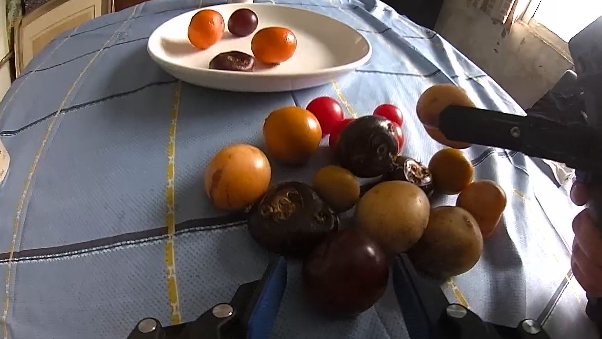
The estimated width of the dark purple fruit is 1.5 in.
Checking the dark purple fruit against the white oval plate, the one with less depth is the dark purple fruit.
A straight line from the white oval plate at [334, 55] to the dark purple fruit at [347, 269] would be 10.8 in long.
